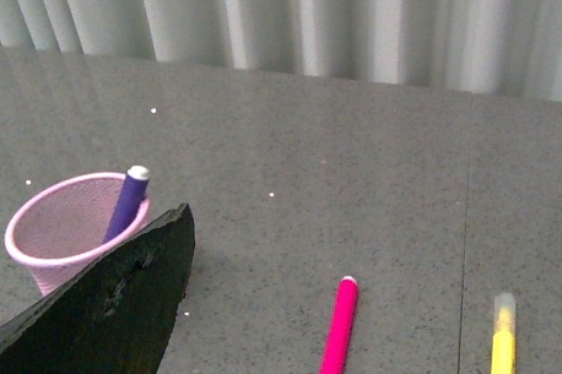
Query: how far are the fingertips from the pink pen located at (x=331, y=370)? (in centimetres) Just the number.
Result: 26
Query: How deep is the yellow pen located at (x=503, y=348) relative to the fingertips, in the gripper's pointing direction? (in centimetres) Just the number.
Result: 13
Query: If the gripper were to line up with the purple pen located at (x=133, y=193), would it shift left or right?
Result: left
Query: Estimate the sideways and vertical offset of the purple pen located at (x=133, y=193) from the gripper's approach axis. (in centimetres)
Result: 15 to the left; 13 down
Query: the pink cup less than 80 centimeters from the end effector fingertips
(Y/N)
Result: Y
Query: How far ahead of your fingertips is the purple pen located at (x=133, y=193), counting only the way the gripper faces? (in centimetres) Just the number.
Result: 18
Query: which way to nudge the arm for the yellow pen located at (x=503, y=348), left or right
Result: right
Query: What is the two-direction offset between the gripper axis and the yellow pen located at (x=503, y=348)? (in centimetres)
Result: 9 to the right; 22 down
